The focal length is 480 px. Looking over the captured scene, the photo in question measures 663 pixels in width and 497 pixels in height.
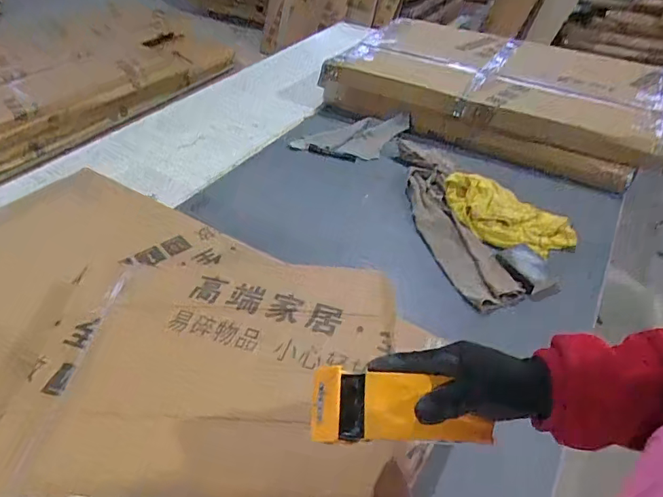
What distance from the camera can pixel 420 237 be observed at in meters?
0.99

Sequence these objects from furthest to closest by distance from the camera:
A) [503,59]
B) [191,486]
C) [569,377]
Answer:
1. [503,59]
2. [191,486]
3. [569,377]

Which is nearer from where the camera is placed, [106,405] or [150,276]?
[106,405]

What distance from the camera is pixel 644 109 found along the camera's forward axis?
1327 mm

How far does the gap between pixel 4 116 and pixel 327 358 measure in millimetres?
2410

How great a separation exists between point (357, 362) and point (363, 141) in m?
0.84

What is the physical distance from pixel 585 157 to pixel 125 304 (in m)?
1.12

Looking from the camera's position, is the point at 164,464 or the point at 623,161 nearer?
the point at 164,464

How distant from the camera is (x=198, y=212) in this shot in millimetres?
1098

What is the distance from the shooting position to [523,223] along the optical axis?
102.2 cm

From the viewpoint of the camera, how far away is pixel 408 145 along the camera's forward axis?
123.2 centimetres

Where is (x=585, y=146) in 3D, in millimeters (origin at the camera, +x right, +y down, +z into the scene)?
(659, -265, 1232)

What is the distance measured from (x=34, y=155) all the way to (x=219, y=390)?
2.15m

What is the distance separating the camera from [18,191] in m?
1.13

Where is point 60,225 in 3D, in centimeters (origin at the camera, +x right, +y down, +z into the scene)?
(-48.5, -4.2, 85.3)

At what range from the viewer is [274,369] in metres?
0.58

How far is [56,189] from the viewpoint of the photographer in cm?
86.7

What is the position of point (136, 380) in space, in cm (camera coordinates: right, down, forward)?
(-23.3, 15.8, 57.0)

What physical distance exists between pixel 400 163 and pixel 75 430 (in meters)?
0.90

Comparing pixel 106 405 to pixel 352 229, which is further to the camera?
pixel 352 229

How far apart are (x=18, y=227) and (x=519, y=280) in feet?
2.96

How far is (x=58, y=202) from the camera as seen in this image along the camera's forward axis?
33.76 inches

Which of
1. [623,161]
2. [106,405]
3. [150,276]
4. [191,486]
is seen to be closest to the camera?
[191,486]
